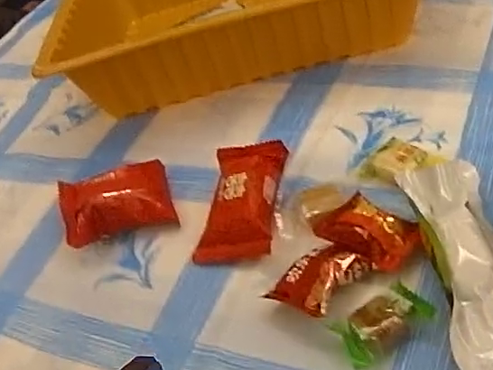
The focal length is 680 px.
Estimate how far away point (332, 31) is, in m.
0.42
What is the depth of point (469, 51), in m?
0.43
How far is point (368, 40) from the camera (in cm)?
43.8
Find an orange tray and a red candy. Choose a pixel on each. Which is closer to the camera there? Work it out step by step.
Orange tray: pixel (276, 16), depth ≈ 40.3 cm
Red candy: pixel (120, 199), depth ≈ 35.4 cm
Compare the depths: 35.4 < 40.3
Closer: red candy
